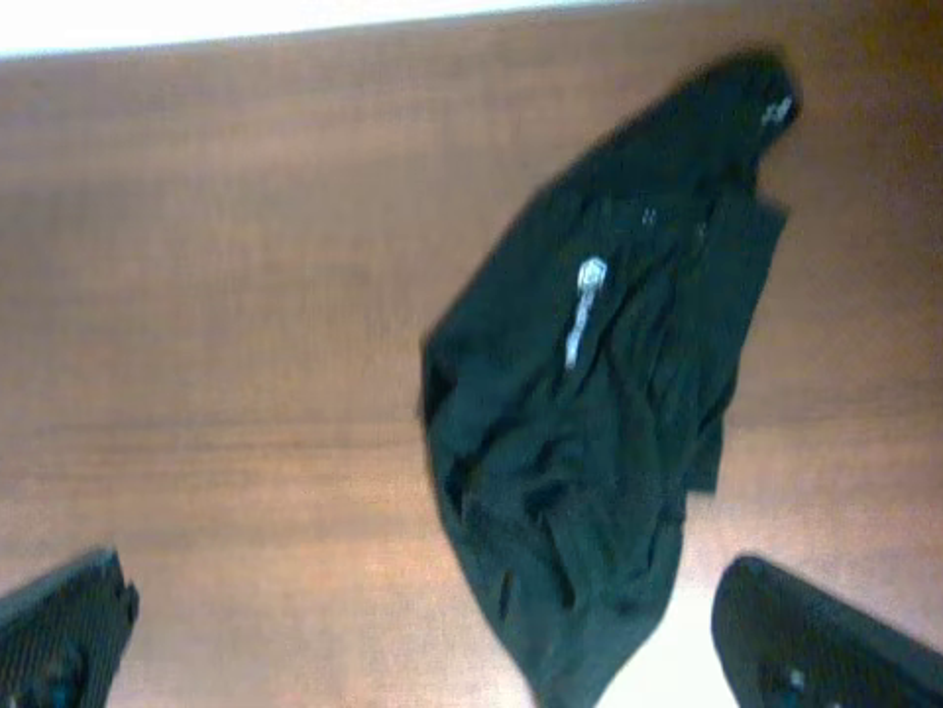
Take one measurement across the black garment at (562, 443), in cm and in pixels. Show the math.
True size ≈ 46.7 cm
Opposite edges: (509, 647), (650, 110)
Size in the image = √((650 - 509)² + (647 - 110)²) = 555 px
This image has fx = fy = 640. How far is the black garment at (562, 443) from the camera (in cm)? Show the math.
Distance = focal length × true size / size in the image = 640 × 46.7 / 555 = 53.9 cm
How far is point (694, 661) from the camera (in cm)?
46.3
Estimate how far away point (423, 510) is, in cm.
49.6
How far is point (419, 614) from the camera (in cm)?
47.7
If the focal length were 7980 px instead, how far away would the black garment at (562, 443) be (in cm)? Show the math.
Distance = focal length × true size / size in the image = 7980 × 46.7 / 555 = 671.5 cm
